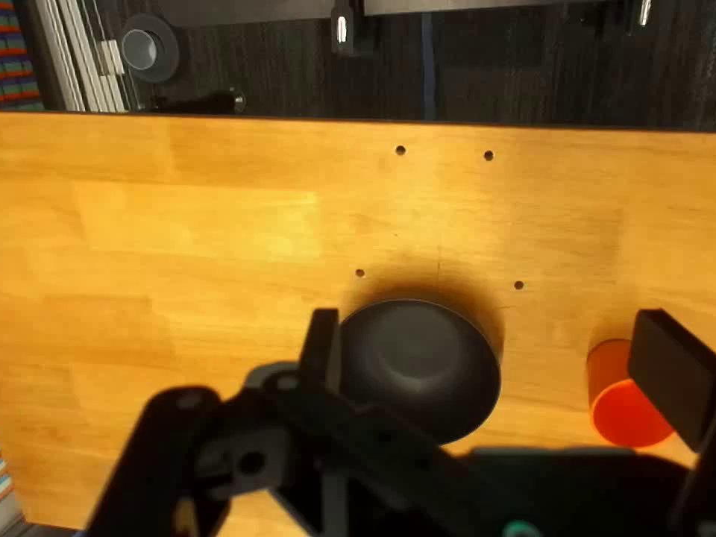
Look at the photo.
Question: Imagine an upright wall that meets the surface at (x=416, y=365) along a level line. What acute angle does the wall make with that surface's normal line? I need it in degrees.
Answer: Roughly 1 deg

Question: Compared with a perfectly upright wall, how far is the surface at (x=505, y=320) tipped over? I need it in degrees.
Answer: Roughly 90 deg

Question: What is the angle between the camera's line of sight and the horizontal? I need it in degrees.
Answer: Roughly 63 deg

